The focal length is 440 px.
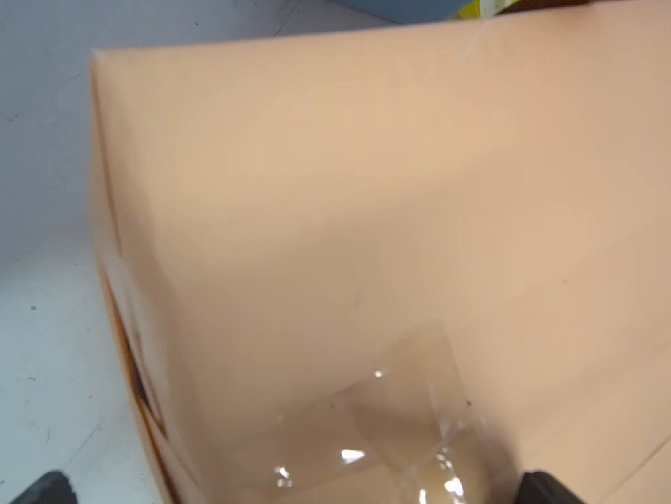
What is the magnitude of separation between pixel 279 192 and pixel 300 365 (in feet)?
0.096

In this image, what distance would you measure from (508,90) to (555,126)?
0.058ft

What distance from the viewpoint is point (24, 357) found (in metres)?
0.167

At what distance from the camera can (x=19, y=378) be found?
0.544 feet

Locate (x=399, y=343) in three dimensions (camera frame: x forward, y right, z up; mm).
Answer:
(91, 12, -17)

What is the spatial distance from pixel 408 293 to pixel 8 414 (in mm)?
165

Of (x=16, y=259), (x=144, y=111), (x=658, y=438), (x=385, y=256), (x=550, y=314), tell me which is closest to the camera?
(x=144, y=111)

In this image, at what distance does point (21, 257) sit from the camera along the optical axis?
0.169 metres

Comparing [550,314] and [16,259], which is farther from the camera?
[16,259]

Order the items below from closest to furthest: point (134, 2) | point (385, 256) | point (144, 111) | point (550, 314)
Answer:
point (144, 111) < point (385, 256) < point (550, 314) < point (134, 2)

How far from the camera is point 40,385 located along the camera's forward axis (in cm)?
16.9

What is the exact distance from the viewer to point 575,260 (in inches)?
4.64

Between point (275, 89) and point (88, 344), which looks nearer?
point (275, 89)

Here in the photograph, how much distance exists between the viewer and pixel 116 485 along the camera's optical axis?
0.179 m

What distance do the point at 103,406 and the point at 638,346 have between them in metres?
0.190

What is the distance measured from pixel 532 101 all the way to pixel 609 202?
36mm

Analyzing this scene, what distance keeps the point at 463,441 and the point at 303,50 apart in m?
0.082

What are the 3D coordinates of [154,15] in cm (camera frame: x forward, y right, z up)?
(20.0, -8.5, 10.3)

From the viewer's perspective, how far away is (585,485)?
0.381ft

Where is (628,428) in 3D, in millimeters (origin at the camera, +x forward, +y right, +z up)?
(125, 77, -44)

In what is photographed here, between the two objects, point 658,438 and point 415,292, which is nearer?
point 415,292

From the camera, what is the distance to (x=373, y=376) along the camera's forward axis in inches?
3.48

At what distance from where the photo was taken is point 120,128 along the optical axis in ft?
0.216
